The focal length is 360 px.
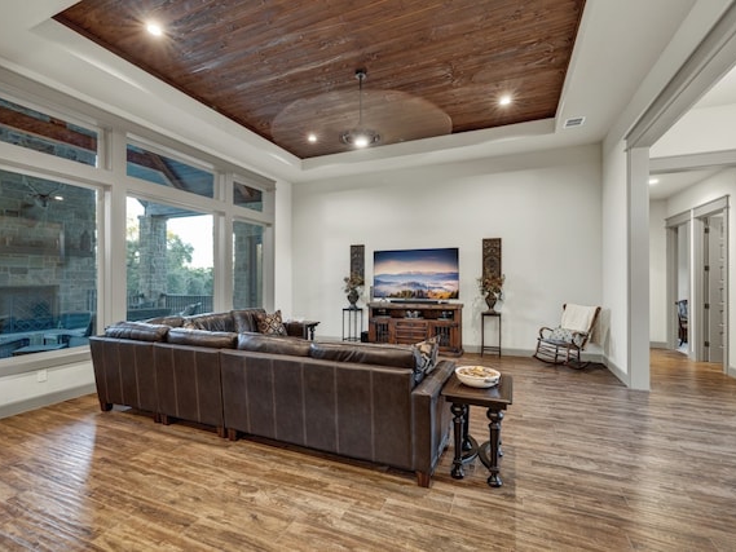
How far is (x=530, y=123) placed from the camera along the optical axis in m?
5.30

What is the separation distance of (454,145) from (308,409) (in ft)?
15.6

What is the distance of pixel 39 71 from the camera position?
349 centimetres

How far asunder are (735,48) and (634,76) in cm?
115

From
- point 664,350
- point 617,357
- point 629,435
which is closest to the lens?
point 629,435

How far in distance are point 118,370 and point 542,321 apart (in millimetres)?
5770

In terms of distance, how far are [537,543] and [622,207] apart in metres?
4.21

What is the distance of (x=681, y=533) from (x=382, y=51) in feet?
13.8

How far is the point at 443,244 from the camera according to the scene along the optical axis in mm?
6503

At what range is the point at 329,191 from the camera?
7.42 metres

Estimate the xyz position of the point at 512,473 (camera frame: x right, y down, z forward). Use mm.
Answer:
(954, 1308, 2417)

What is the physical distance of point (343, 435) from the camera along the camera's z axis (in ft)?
8.01

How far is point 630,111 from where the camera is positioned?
4144 millimetres

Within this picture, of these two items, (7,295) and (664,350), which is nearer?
(7,295)

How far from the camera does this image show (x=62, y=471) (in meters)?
2.39

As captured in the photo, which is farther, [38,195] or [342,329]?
[342,329]

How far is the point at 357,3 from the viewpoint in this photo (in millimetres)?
2941

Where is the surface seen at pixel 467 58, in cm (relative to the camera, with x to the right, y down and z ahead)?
(102, -224, 375)

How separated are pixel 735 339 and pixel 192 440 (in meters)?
6.40

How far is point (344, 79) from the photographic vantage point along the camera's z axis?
4.14 meters

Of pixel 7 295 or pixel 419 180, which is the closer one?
pixel 7 295

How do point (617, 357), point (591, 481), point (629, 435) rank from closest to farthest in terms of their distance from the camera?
point (591, 481), point (629, 435), point (617, 357)

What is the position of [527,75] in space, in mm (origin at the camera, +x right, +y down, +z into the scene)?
(1777, -2248, 4099)
